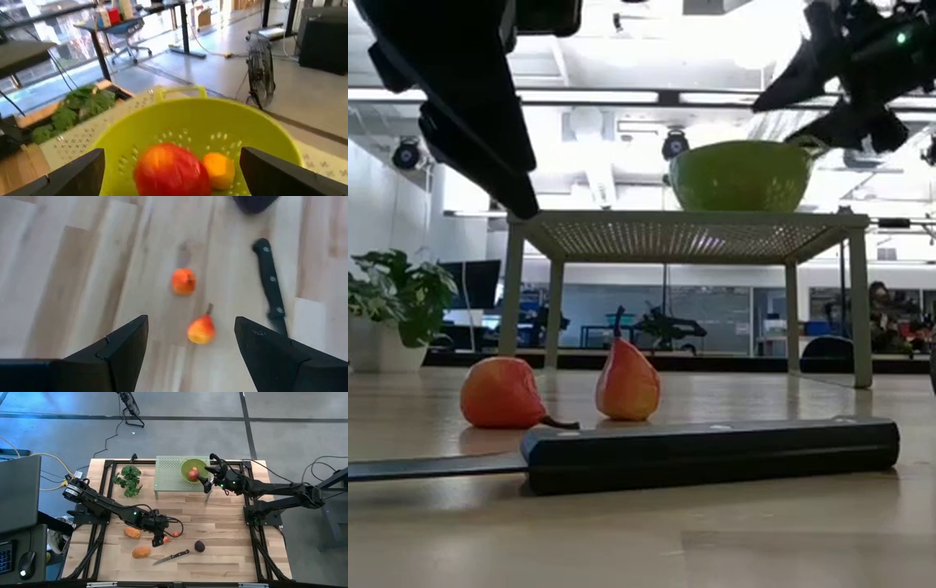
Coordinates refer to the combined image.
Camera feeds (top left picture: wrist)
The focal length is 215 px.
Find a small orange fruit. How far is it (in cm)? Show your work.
Pixel: (218, 169)
Edge pixels: (214, 152), (228, 188)
Span in the image = √((228 - 214)² + (188 - 152)²) = 39 px
Actual span ≈ 3.2 cm
Distance from the camera = focal length × actual span / span in the image = 215 × 3.2 / 39 = 17.6 cm
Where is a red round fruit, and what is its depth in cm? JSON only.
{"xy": [171, 183], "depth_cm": 14.7}
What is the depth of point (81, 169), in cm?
7.9
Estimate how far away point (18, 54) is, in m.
0.901
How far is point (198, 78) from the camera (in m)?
2.642
